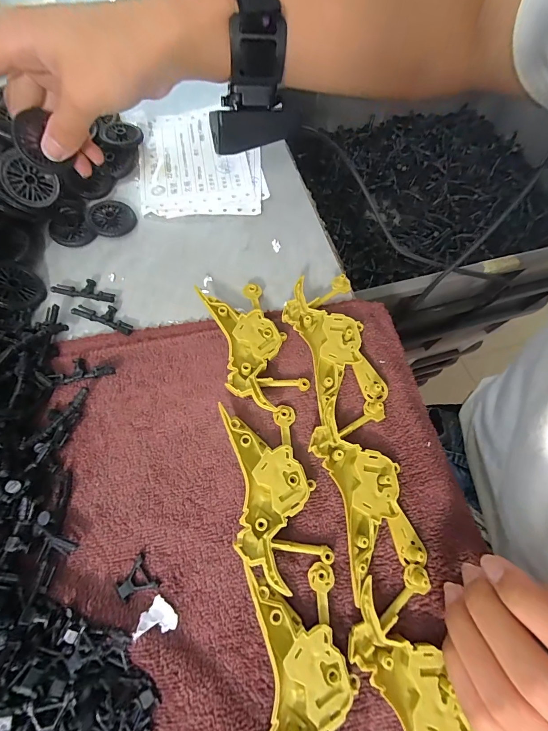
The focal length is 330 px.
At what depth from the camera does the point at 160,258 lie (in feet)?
0.89

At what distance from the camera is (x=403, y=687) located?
0.535 feet

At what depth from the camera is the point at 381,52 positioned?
0.23 m

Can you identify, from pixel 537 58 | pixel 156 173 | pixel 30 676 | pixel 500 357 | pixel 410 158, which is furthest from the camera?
pixel 500 357

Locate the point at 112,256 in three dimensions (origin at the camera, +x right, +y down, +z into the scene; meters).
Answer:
(-0.134, -0.091, 0.272)

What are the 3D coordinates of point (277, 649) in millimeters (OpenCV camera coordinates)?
(2, 143, 165)

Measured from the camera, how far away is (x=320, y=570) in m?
0.18

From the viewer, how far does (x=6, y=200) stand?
9.74 inches

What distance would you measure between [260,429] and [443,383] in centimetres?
113.9

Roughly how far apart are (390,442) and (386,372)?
1.91 inches

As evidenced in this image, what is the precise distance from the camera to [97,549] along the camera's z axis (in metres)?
0.19

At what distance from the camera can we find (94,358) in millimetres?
231

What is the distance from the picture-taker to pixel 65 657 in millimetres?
158

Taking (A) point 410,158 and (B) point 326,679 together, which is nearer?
(B) point 326,679

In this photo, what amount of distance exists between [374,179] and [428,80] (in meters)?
0.28

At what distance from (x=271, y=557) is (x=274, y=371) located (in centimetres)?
11.3

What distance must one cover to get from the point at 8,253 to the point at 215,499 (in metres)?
0.24

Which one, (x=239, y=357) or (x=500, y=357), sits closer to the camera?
(x=239, y=357)

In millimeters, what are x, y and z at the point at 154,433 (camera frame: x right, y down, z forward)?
(-78, 45, 214)

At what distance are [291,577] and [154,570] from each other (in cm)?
7.7

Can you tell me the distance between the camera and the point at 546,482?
207 mm

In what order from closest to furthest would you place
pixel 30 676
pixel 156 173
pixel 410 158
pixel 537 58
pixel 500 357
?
pixel 30 676 < pixel 537 58 < pixel 156 173 < pixel 410 158 < pixel 500 357

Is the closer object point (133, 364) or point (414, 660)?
point (414, 660)
